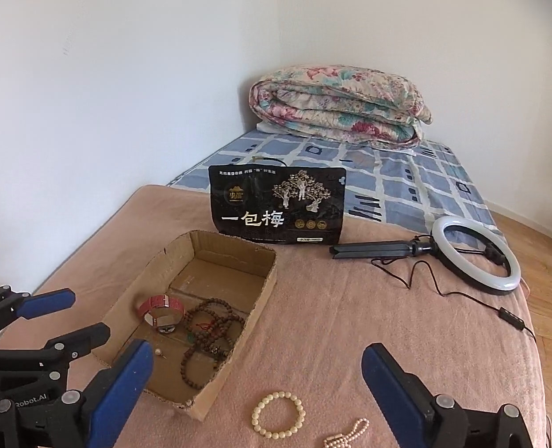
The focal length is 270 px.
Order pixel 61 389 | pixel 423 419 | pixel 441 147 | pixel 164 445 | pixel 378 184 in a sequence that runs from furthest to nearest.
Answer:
pixel 441 147 > pixel 378 184 > pixel 164 445 > pixel 61 389 > pixel 423 419

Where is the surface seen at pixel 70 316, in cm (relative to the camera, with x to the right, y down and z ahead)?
(-35.1, 14.5, 34.6)

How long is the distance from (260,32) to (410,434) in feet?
4.83

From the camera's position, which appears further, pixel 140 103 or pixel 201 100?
pixel 201 100

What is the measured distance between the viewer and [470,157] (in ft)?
4.25

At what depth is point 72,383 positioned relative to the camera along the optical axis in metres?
0.25

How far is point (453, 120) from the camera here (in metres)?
1.24

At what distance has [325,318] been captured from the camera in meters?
0.37

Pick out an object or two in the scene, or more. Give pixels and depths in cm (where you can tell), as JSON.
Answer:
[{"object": "cream bead bracelet", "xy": [277, 414]}, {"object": "open cardboard box", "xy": [253, 311], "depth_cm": 31.0}, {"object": "pearl earring", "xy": [158, 352]}, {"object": "folded floral quilt", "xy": [336, 104], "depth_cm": 101.3}, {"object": "ring light", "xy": [473, 258]}, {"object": "pearl strand", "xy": [341, 446]}]

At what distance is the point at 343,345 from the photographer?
334 millimetres

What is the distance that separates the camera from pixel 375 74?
91.7 centimetres

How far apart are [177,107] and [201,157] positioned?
22.3 centimetres

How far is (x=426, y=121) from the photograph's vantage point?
0.92 metres

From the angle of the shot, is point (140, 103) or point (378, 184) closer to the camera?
point (140, 103)

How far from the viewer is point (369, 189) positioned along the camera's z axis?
745 mm

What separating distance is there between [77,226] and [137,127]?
0.30 m

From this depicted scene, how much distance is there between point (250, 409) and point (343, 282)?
249 millimetres

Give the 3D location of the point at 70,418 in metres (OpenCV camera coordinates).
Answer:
(-0.058, 0.053, 0.045)
